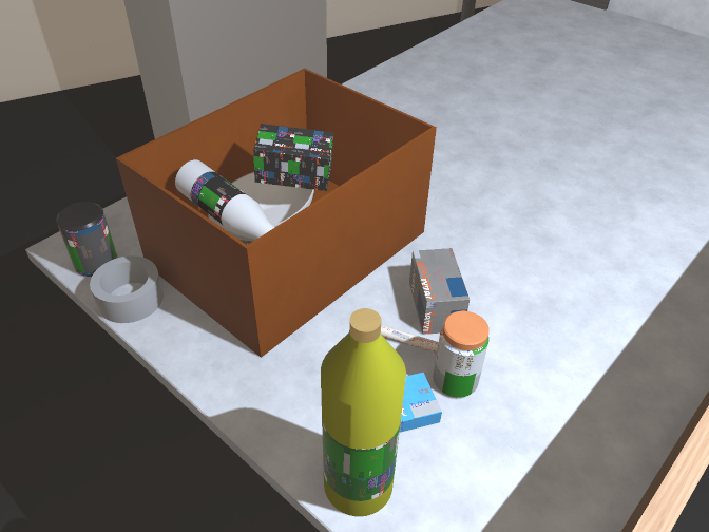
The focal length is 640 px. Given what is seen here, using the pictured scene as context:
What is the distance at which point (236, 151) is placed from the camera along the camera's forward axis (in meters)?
1.14

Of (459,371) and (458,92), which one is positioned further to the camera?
(458,92)

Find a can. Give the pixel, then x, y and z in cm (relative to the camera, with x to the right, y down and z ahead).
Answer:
(87, 236), at (-43.1, -4.7, 102.5)

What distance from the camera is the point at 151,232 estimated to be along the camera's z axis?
3.328 ft

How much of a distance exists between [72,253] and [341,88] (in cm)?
53.7

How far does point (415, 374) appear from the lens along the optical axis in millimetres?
917

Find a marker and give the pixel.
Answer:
(409,339)

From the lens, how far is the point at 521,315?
104.0cm

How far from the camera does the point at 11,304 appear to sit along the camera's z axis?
2204 mm

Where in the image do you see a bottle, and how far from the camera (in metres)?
(361,416), 0.642 metres

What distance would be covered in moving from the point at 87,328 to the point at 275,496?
0.90 m

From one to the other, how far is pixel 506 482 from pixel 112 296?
635 millimetres

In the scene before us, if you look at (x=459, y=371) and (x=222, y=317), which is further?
(x=222, y=317)

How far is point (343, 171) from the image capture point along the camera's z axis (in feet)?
4.09

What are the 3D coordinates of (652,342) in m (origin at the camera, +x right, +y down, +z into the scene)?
(0.457, 0.117, 1.004)

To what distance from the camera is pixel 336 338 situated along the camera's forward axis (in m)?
1.00

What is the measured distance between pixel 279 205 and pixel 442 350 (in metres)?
0.42

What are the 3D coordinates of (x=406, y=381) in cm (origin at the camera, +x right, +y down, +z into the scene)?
(7.3, 16.2, 90.7)

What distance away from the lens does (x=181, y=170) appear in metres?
1.01
